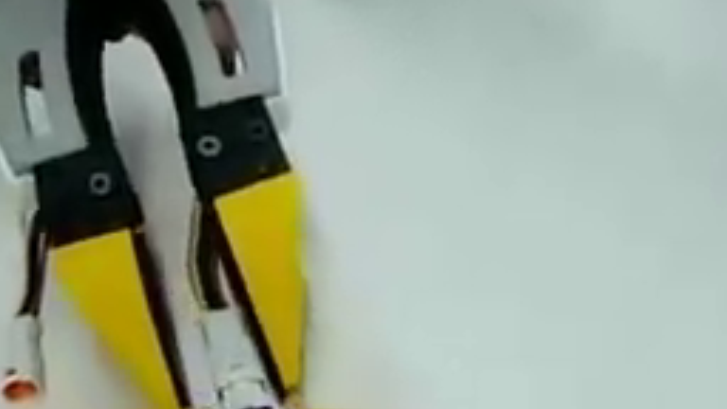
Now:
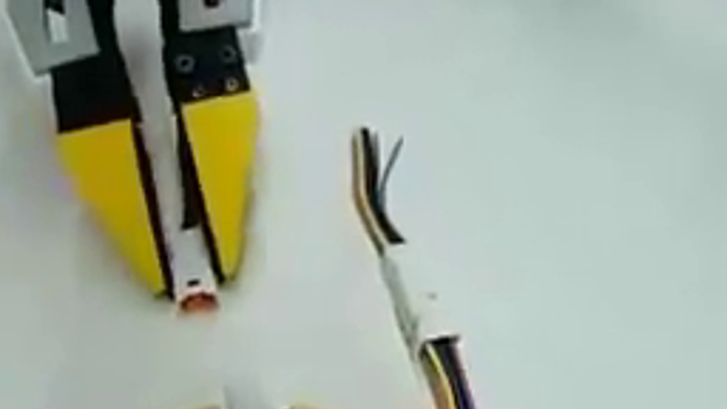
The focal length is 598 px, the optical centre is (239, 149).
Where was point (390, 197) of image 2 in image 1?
hidden
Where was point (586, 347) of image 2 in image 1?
[446, 395]
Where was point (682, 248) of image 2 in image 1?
[578, 259]
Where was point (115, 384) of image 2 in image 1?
out of view
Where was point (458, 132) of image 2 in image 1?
[320, 172]
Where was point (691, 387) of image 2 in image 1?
out of view
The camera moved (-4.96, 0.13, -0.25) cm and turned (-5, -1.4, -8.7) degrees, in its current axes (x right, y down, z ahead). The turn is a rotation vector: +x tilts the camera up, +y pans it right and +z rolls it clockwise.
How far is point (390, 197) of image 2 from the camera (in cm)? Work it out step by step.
In image 1: hidden, so can't triangulate
Depth ~ 19.1 cm
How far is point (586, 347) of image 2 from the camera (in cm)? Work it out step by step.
In image 1: (446, 395)
Lens distortion: too large to triangulate
Depth ~ 13.6 cm
